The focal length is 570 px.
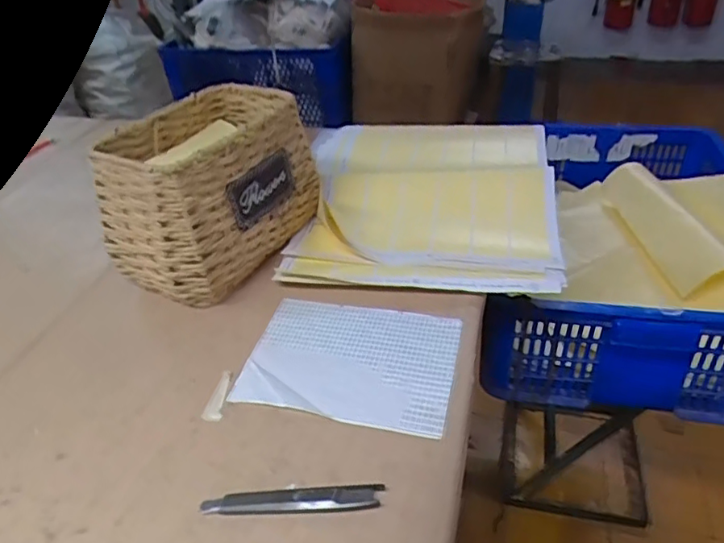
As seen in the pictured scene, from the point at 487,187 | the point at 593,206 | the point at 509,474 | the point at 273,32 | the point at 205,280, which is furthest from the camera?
the point at 273,32

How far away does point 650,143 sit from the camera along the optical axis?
120.0 cm

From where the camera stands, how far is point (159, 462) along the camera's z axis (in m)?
0.48

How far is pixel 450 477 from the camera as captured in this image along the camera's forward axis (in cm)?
46.0

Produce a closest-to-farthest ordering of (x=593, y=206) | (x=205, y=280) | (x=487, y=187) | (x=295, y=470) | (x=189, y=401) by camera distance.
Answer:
(x=295, y=470) → (x=189, y=401) → (x=205, y=280) → (x=487, y=187) → (x=593, y=206)

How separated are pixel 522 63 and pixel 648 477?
66.37 inches

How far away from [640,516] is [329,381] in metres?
1.01

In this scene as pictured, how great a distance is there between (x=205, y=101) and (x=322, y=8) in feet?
4.65

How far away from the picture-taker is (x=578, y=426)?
4.557 ft

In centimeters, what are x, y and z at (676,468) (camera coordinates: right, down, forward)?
(72.9, 45.8, 132.7)

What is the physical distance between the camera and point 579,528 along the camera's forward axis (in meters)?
1.17

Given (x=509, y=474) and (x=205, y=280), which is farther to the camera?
(x=509, y=474)

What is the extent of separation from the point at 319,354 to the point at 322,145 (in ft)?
1.50

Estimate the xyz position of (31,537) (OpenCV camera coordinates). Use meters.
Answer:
(-0.253, 0.204, 0.437)

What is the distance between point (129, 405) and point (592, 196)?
2.991 ft

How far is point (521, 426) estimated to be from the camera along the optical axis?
55.06 inches

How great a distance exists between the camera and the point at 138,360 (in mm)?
578

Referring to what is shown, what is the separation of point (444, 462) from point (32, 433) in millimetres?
367

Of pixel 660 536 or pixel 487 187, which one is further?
pixel 660 536

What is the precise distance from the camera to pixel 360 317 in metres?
0.61

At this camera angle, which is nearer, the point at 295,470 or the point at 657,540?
the point at 295,470

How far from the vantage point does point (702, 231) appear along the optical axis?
1044 millimetres

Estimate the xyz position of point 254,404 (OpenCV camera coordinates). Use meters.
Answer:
(-0.098, 0.121, 0.521)
